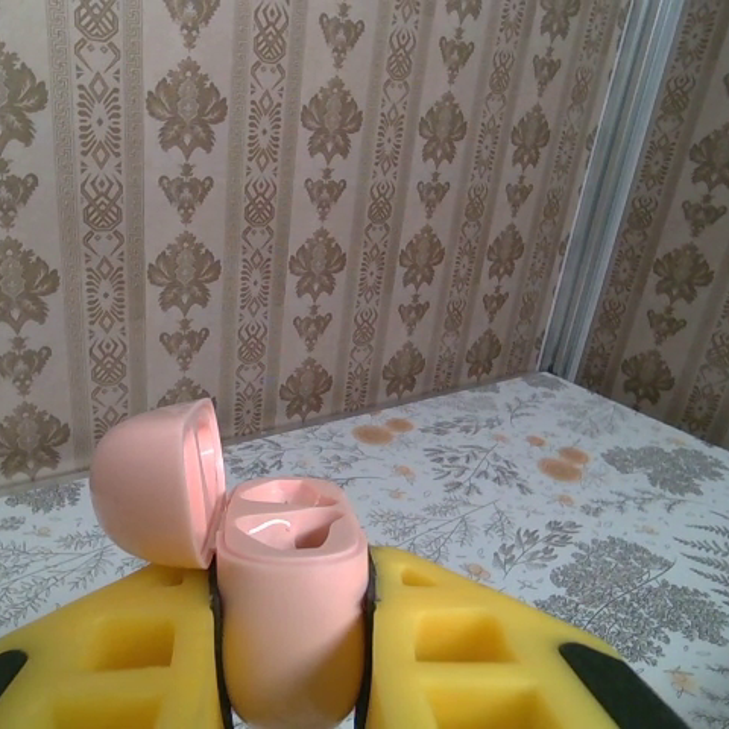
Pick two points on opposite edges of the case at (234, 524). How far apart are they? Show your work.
Physical size ~ 4.6 cm
Edges: (152, 411), (358, 695)
Apparent size = sqrt((358 - 152)**2 + (695 - 411)**2) = 351 px
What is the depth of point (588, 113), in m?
0.718
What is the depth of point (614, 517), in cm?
50.2
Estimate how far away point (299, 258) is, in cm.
58.0
